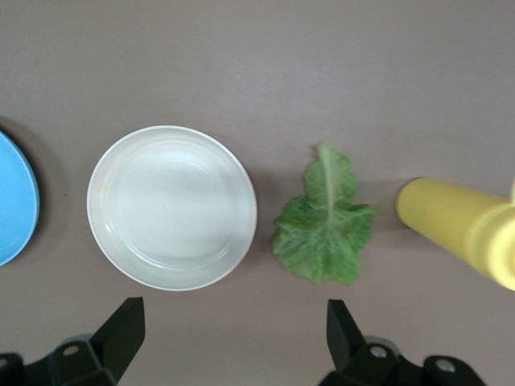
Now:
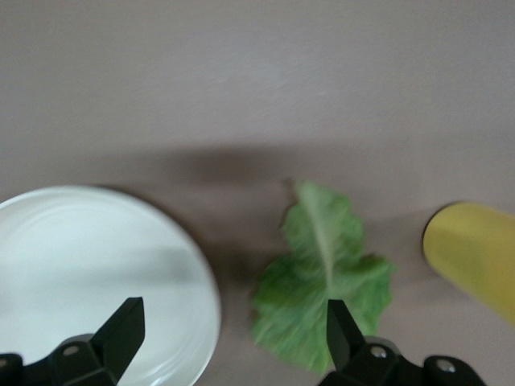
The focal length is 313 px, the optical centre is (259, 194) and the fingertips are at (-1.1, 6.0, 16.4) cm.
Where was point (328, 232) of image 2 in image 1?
[333, 179]
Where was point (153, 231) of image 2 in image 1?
[220, 161]
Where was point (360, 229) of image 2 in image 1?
[355, 184]
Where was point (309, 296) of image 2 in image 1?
[315, 223]
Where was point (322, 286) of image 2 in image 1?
[325, 218]
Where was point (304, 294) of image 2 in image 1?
[312, 221]
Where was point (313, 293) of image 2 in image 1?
[318, 221]
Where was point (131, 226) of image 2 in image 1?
[207, 156]
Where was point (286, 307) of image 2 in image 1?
[298, 229]
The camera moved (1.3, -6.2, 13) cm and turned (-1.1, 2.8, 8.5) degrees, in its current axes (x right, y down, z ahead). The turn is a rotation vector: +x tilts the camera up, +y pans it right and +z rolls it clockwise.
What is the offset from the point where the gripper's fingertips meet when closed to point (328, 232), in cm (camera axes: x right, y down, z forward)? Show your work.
In image 1: (333, 179)
Lens distortion: small
With the camera's turn undone = (333, 179) rotated by (1.1, -2.8, -8.5) degrees = (314, 164)
Disparity in y = 164 - 232 = -68 px
Pixels from centre = 164 - 194 = -30 px
Depth = (focal length × move down - pixels from centre × move ahead) / disparity = (313 × (-6.2) - (-30) × 13) / (-68) = (-1940.6 - (-390)) / (-68) = -1550.6 / (-68) = 22.8 cm
Right of the camera = (x - centre x) × depth / focal length = (328 - 259) × 22.8 / 313 = 5.0 cm
Down from the camera = (y - centre y) × depth / focal length = (232 - 194) × 22.8 / 313 = 2.8 cm
From the fingertips = (right, down, depth) - fingertips = (5.0, 2.8, 22.8) - (-1.1, 6.0, 16.4) = (6.1, -3.2, 6.4) cm
If I closed now, would that point be between the fingertips? no
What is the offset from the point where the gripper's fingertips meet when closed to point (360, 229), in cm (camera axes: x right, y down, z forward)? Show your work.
In image 1: (355, 184)
Lens distortion: small
With the camera's turn undone = (355, 184) rotated by (1.1, -2.8, -8.5) degrees = (336, 165)
Disparity in y = 165 - 229 = -64 px
Pixels from centre = 165 - 194 = -29 px
Depth = (focal length × move down - pixels from centre × move ahead) / disparity = (313 × (-6.2) - (-29) × 13) / (-64) = (-1940.6 - (-377)) / (-64) = -1563.6 / (-64) = 24.4 cm
Right of the camera = (x - centre x) × depth / focal length = (360 - 259) × 24.4 / 313 = 7.9 cm
Down from the camera = (y - centre y) × depth / focal length = (229 - 194) × 24.4 / 313 = 2.7 cm
From the fingertips = (right, down, depth) - fingertips = (7.9, 2.7, 24.4) - (-1.1, 6.0, 16.4) = (9.0, -3.3, 8.0) cm
If I closed now, would that point be between the fingertips? no
